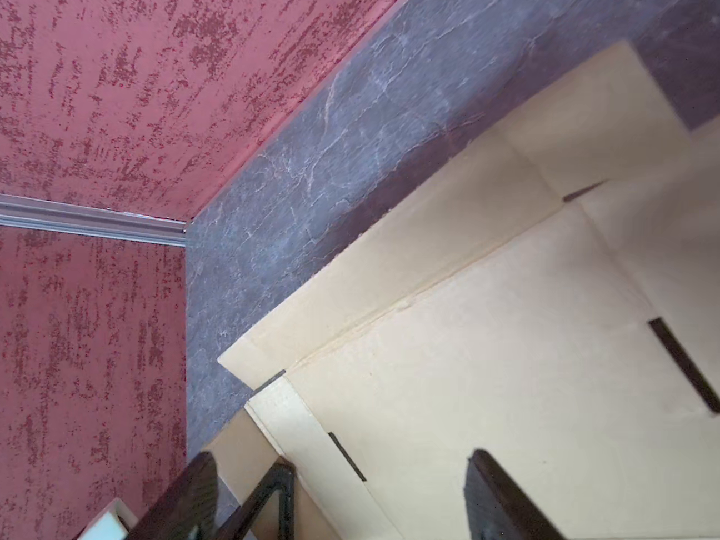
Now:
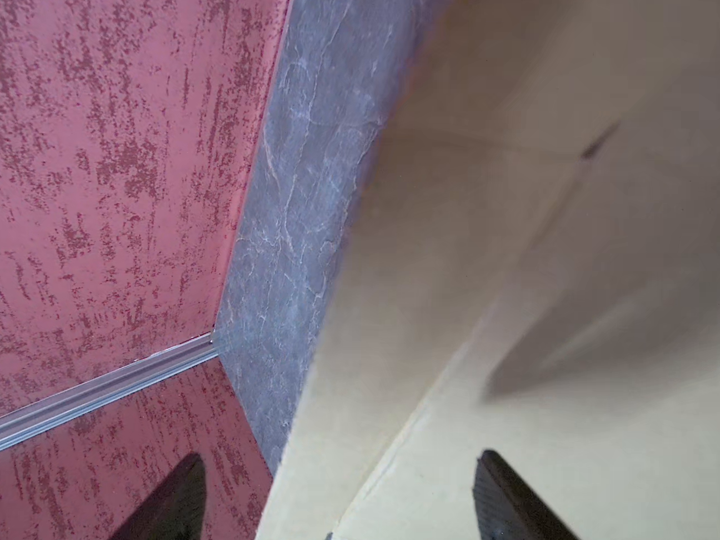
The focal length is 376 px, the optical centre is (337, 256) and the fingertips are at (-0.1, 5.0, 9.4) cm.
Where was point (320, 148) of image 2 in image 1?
[380, 120]
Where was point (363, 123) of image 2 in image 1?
[430, 120]
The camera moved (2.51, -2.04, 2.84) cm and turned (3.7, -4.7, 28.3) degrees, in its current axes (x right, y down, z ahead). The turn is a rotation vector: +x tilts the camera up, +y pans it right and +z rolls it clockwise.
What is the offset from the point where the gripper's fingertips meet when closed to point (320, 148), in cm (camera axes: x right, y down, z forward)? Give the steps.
Same point in image 1: (380, 120)
Lens distortion: small, but non-square pixels can throw off triangulation
Estimated depth ≈ 30.3 cm
Right of the camera ≈ -1.4 cm
Down from the camera ≈ -8.2 cm
Offset = (right, down, depth) − fingertips = (-1.4, -8.2, 30.3) − (-0.1, 5.0, 9.4) = (-1.3, -13.2, 20.9) cm
Is that point where the fingertips would close? no
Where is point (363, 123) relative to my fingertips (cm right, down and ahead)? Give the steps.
Same point in image 1: (430, 120)
Lens distortion: small, but non-square pixels can throw off triangulation
Estimated depth ≈ 25.9 cm
Right of the camera ≈ 1.8 cm
Down from the camera ≈ -8.6 cm
Offset = (right, down, depth) − fingertips = (1.8, -8.6, 25.9) − (-0.1, 5.0, 9.4) = (1.9, -13.6, 16.5) cm
Is that point where the fingertips would close? no
